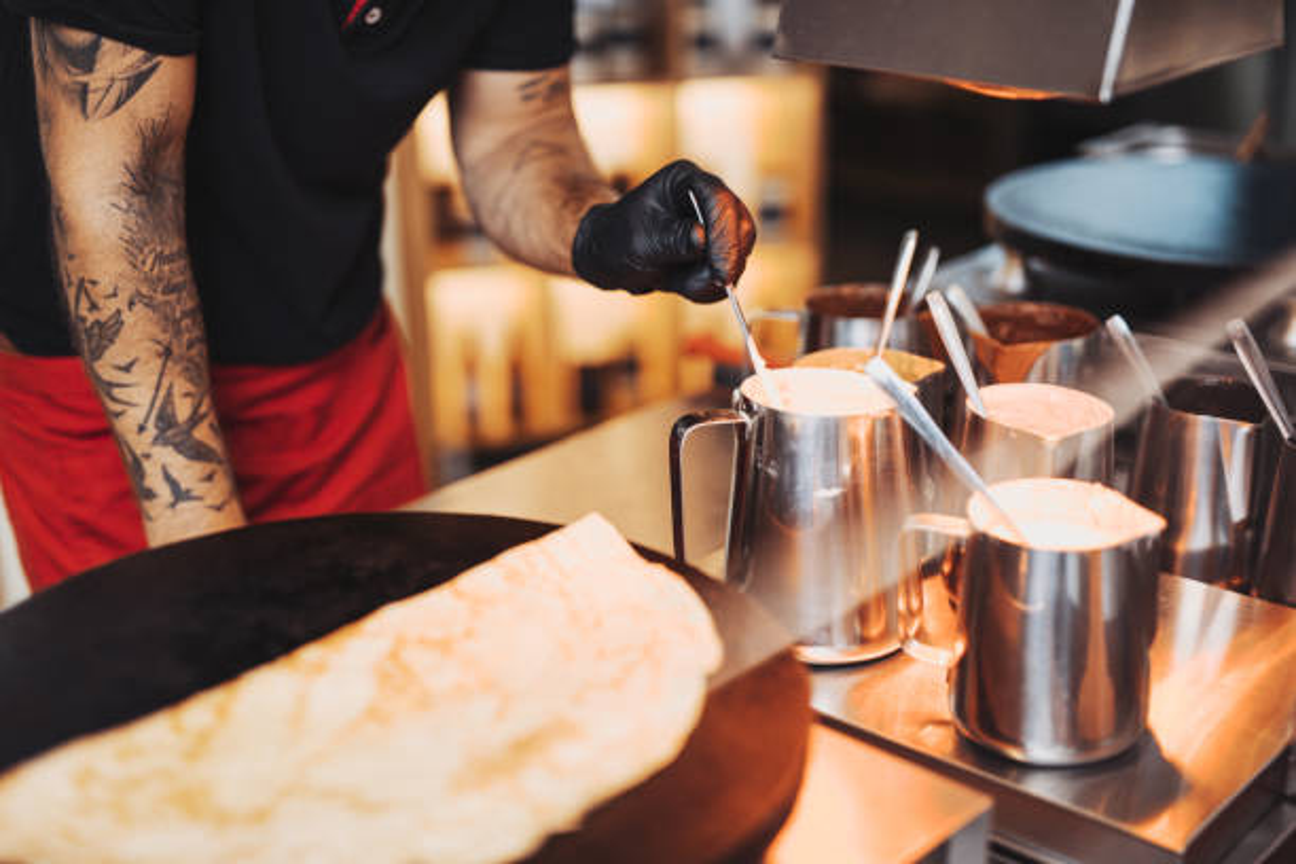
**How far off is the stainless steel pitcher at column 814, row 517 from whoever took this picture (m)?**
That's 1.05 meters.

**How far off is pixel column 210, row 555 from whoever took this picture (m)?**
That's 1.07 meters.

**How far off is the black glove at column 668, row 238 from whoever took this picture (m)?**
That's 1.25 meters.

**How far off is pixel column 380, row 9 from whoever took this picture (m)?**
That's 1.41 meters.

